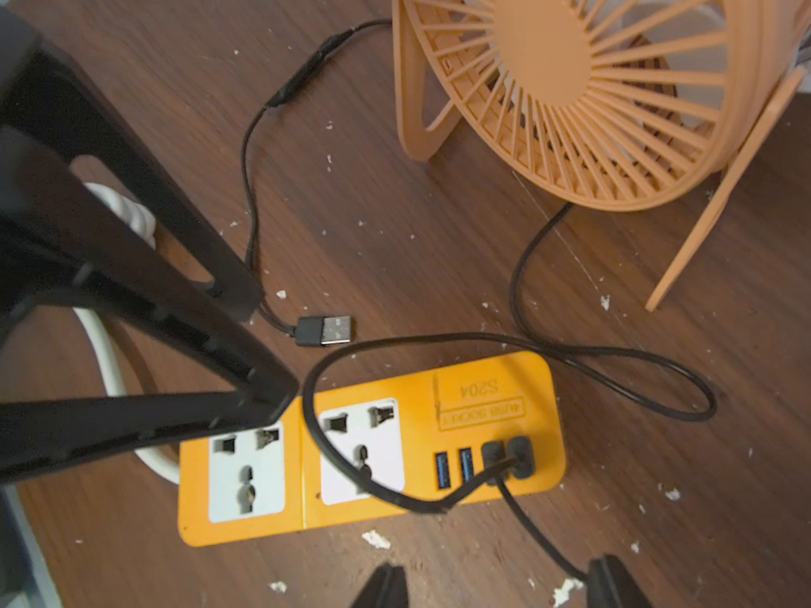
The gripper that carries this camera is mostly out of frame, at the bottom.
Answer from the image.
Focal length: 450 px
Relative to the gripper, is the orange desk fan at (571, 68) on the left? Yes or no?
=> no
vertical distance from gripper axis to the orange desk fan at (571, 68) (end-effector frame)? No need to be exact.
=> 9 cm up
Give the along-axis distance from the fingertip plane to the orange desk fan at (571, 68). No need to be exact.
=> 9 cm
